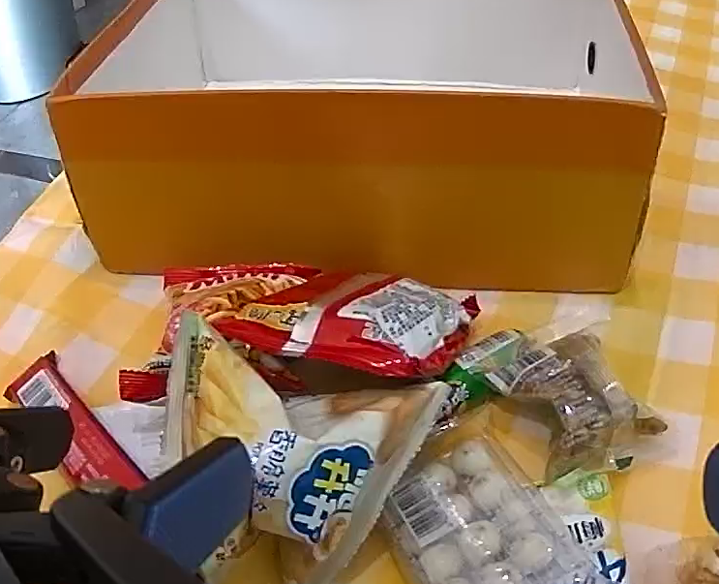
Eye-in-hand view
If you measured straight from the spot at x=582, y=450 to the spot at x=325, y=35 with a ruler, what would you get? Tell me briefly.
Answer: That's roughly 13.8 in.
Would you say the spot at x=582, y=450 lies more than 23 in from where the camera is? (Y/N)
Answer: N
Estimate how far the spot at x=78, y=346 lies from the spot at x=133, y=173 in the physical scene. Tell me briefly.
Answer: Best guess: 3.7 in.
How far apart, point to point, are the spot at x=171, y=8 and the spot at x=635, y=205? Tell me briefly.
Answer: 13.0 in or so.
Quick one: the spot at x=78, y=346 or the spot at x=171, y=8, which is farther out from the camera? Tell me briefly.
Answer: The spot at x=171, y=8 is more distant.
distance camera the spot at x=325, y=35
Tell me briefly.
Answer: Depth: 19.5 in.
